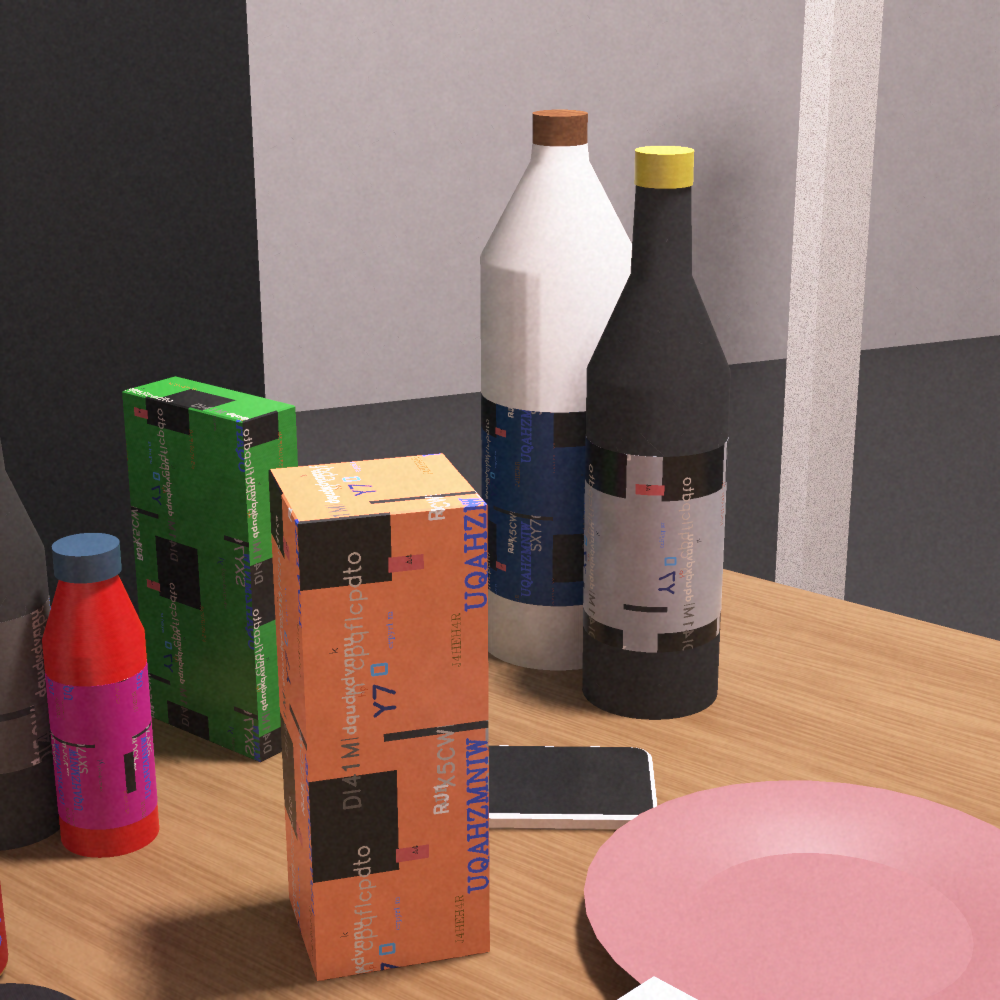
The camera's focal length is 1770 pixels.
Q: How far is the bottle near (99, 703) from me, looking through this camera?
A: About 80 cm.
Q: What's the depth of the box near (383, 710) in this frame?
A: About 70 cm.
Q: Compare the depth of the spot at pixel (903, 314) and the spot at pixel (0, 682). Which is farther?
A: The spot at pixel (903, 314).
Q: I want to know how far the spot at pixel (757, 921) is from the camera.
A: About 77 cm.
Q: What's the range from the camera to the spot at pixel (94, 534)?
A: About 81 cm.
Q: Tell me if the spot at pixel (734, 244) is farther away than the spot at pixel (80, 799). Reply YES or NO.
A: YES.
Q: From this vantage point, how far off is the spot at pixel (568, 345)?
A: About 96 cm.
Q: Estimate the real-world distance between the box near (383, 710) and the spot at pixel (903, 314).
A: About 389 cm.
